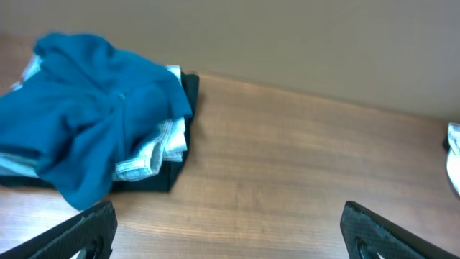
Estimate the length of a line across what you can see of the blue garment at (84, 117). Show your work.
Real size ≈ 23.6 cm
Opposite edges: (40, 177), (133, 53)
Size in the image = √((133 - 40)² + (177 - 53)²) = 155 px
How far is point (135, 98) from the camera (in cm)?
32.8
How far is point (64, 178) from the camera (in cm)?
28.4
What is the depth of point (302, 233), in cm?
38.2
